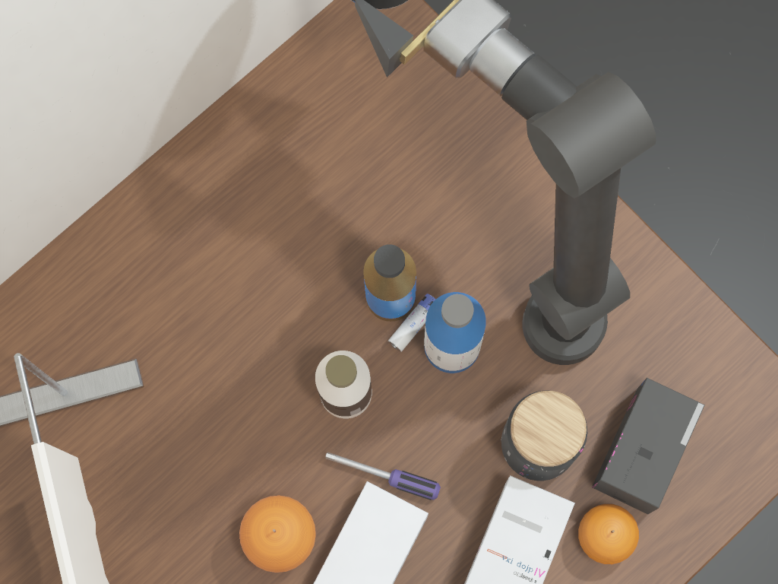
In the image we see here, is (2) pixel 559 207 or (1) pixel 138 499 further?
(1) pixel 138 499

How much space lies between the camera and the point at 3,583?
1.58m

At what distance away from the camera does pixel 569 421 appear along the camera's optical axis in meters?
1.49

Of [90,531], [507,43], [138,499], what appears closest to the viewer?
[507,43]

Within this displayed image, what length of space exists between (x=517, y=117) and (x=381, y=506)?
449mm

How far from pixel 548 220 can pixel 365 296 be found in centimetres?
21.2

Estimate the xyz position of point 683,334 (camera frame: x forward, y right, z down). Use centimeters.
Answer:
(163.0, 30.8, 4.5)

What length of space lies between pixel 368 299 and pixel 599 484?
11.76 inches

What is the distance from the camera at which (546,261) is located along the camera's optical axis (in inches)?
64.93

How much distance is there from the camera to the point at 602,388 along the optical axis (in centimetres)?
161.8

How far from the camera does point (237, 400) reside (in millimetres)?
1619

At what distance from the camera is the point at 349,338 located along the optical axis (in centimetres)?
163.2

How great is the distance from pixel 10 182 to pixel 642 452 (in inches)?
26.10

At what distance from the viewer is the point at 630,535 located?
153.3 cm

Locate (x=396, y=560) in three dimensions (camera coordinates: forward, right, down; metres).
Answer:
(1.540, 0.008, 0.266)

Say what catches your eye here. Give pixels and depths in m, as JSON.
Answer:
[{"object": "screwdriver", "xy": [396, 478], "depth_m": 1.580}, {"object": "box", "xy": [648, 446], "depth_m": 1.532}]

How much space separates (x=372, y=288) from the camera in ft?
5.00

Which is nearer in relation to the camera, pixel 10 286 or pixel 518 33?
pixel 10 286
